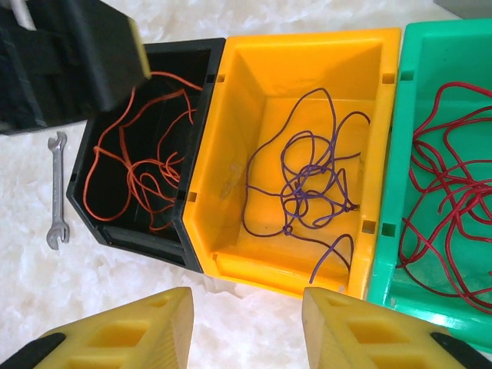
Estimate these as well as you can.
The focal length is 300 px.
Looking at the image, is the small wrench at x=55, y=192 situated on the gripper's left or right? left
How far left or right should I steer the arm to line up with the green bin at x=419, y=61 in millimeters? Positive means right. 99
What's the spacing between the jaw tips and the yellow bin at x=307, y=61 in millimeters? 182
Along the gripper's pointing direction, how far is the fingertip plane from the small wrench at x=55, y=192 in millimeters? 262
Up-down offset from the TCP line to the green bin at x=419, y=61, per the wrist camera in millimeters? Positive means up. 63
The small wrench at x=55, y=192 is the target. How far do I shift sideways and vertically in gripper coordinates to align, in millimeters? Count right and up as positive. -234, -94
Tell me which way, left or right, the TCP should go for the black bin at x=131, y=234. left
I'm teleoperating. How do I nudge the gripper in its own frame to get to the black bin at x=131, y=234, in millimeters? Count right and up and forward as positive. -100, -80, 152
